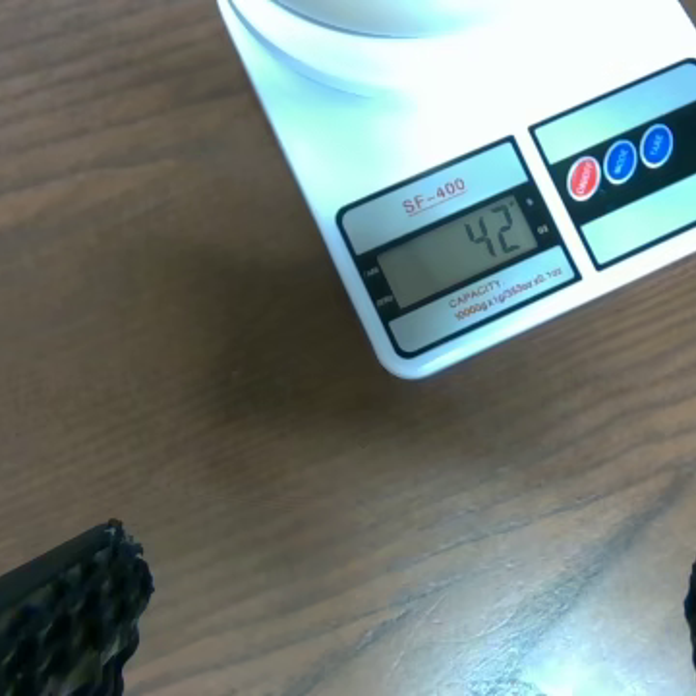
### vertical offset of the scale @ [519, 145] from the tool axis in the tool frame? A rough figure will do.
Up by 4 cm

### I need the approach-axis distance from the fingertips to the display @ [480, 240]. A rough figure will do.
14 cm

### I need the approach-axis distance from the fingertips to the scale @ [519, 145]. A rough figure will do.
15 cm

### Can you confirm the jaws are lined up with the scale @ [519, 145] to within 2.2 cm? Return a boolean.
False

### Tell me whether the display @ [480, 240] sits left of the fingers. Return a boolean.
False

